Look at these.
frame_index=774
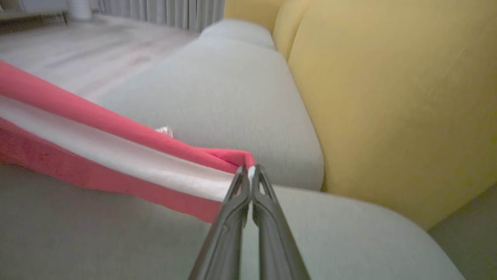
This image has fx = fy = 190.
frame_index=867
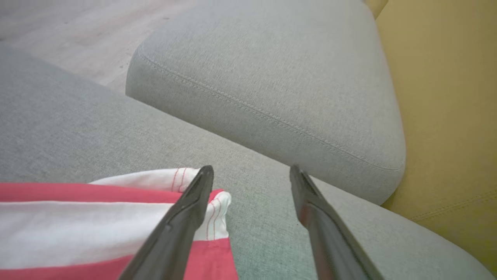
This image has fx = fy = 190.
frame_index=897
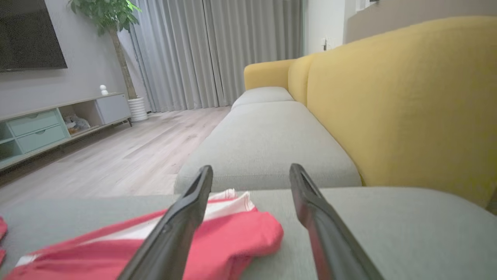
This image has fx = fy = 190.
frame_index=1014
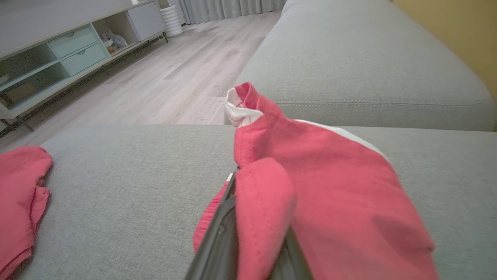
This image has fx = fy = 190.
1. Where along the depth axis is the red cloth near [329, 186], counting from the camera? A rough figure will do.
5 inches
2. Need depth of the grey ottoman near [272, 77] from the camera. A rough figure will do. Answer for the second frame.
13 inches
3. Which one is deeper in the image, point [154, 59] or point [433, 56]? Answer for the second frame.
Point [433, 56]
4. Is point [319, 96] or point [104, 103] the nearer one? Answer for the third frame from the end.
Point [104, 103]
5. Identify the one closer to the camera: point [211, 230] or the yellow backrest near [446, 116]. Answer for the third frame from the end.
Point [211, 230]
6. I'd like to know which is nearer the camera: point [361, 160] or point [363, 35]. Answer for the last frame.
Point [361, 160]
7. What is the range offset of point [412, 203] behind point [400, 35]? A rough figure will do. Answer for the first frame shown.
2 inches
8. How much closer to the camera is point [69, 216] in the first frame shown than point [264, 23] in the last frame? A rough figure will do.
87 inches
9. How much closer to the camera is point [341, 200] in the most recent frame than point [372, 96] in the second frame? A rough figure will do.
11 inches
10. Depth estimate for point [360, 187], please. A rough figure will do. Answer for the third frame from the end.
14 inches
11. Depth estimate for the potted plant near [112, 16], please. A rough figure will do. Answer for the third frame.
99 inches
